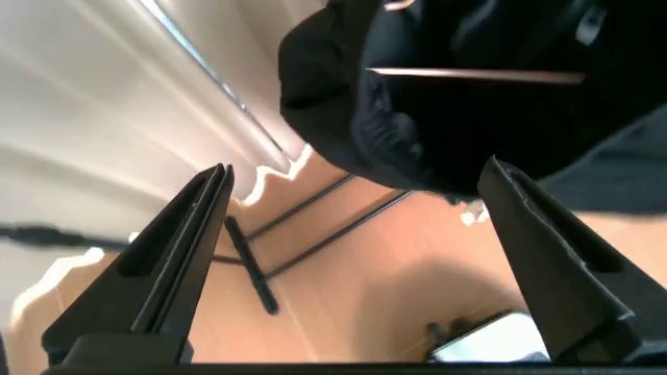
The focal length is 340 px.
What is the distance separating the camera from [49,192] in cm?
89.3

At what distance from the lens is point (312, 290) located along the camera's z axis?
49.08 inches

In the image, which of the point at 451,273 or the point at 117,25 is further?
the point at 451,273

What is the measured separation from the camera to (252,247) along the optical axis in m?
1.334

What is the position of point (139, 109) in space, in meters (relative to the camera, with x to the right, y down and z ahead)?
(-0.448, -0.185, 0.800)

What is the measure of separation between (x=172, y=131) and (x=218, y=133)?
0.155 meters

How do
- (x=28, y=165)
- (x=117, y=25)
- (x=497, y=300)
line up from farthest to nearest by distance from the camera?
(x=497, y=300)
(x=28, y=165)
(x=117, y=25)

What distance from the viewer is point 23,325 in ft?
4.692

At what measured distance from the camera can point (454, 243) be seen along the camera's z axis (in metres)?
1.204

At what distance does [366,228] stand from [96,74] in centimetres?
92.9

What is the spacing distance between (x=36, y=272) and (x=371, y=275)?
4.096ft

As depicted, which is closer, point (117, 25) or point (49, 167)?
point (117, 25)

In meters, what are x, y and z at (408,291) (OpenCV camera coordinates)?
(0.272, 0.358, 1.187)

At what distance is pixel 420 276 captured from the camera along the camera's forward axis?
1.194 meters

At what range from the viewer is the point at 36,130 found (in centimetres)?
71.6

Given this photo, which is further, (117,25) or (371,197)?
(371,197)

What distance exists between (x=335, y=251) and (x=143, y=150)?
0.714 meters

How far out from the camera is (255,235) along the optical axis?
134.1 cm

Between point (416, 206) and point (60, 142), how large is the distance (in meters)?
1.068

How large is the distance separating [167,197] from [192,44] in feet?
2.125

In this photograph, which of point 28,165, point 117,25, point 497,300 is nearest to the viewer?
point 117,25

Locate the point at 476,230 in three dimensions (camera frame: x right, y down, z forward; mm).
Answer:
(514, 149, 1193)

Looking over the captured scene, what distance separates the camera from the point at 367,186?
51.72 inches
